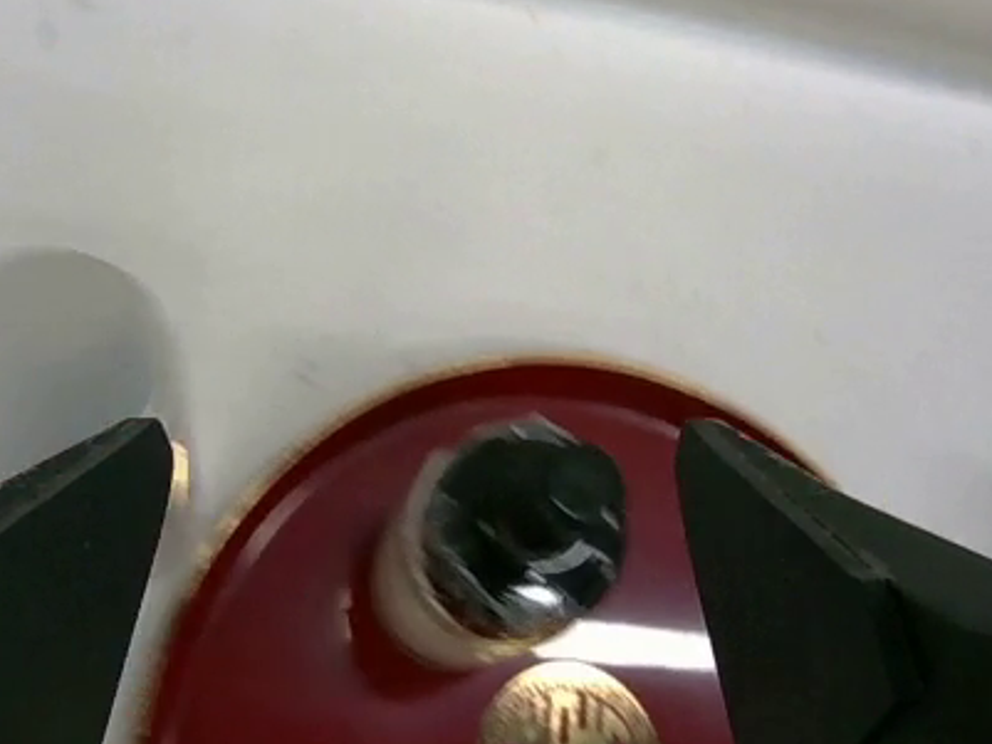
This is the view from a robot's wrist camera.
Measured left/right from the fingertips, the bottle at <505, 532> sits 2 centimetres right.
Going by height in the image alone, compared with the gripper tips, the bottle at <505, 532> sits lower.
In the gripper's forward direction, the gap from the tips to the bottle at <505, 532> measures 4 centimetres.
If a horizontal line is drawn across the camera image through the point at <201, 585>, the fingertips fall above it.
